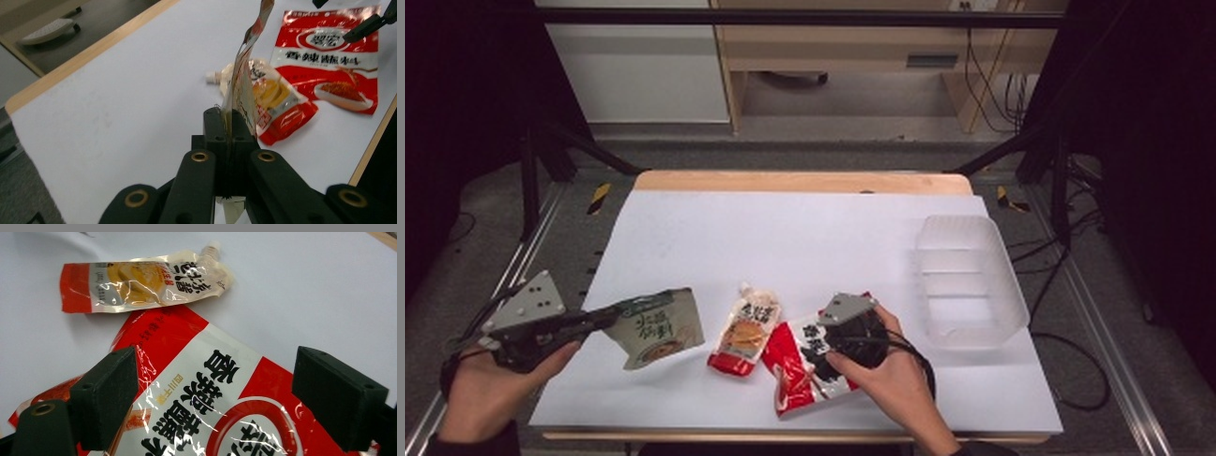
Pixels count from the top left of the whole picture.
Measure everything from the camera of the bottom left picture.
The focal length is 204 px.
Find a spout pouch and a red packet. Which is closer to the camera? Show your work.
Spout pouch: at (145, 278), depth: about 18.3 cm
Red packet: at (211, 400), depth: about 15.3 cm
Compare the depths: 15.3 < 18.3
Closer to the camera: red packet
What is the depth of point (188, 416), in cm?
14.4
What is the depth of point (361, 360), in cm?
19.7
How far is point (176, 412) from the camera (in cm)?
14.3
